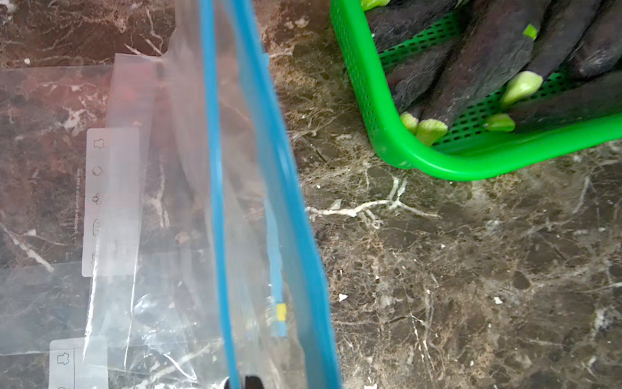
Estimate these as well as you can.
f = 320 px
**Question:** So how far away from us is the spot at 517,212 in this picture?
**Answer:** about 0.374 m

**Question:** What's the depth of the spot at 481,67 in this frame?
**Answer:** about 0.350 m

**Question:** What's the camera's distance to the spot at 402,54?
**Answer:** about 0.384 m

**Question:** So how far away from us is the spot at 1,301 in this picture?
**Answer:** about 0.239 m

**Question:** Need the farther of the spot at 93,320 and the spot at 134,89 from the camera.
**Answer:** the spot at 134,89

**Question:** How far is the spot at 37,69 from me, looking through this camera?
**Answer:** about 0.289 m

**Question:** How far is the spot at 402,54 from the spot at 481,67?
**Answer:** about 0.076 m

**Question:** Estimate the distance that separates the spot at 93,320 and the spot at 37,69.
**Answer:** about 0.249 m

